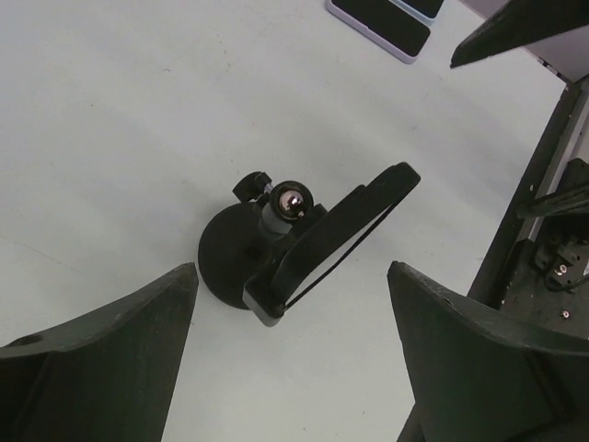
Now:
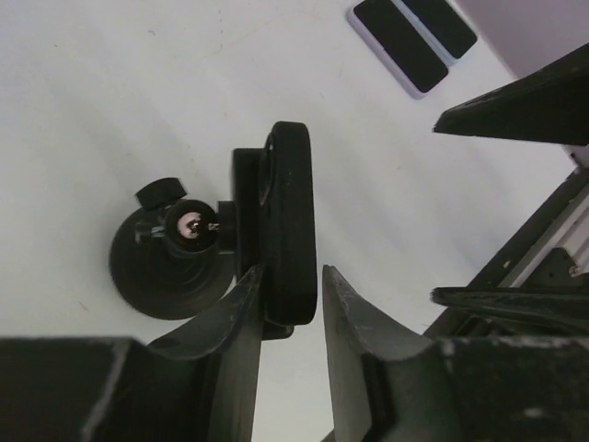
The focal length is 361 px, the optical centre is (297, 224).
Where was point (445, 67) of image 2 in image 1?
[427, 28]
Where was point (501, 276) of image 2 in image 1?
[530, 198]
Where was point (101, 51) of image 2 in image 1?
[130, 97]
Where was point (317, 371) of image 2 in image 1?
hidden
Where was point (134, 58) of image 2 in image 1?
[160, 96]
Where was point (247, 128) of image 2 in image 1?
[274, 130]
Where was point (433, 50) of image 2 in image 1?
[410, 16]
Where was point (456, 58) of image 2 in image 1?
[433, 18]
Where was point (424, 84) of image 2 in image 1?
[412, 48]
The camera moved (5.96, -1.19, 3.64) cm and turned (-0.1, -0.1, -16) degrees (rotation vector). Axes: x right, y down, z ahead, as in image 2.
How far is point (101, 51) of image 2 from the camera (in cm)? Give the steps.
In image 1: (130, 97)
Lens distortion: small
Without the rotation = (130, 97) rotated by (0.1, 0.1, 16) degrees = (172, 55)
Parallax in x = 172 − 101 = 71 px
Pixels from centre = 172 − 297 = -125 px
Depth = (focal length × move right − pixels from centre × move ahead) ÷ parallax = (361 × 5.96 − (-125) × 3.64) ÷ 71 = (2151.56 − (-455)) ÷ 71 = 2606.56 ÷ 71 = 36.7 cm
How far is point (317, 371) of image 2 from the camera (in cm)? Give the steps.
In image 1: hidden, so can't triangulate
Estimated depth ≈ 35.7 cm
